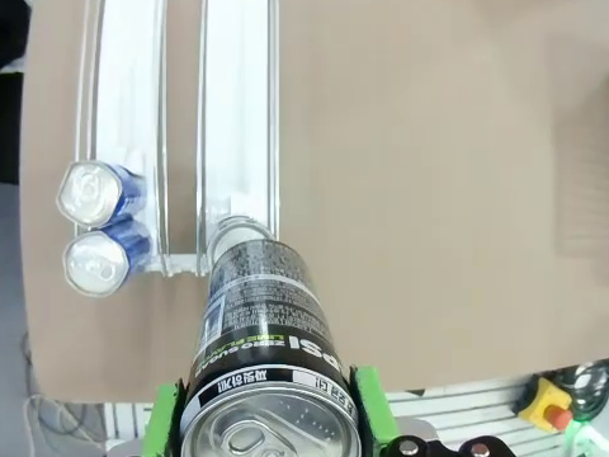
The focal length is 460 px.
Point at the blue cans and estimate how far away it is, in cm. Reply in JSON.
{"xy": [103, 263], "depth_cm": 34.3}
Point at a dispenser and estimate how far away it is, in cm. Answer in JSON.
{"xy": [236, 122], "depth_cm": 47.0}
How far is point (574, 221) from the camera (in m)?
0.513
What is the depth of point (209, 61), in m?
0.462
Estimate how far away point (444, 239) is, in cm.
50.3
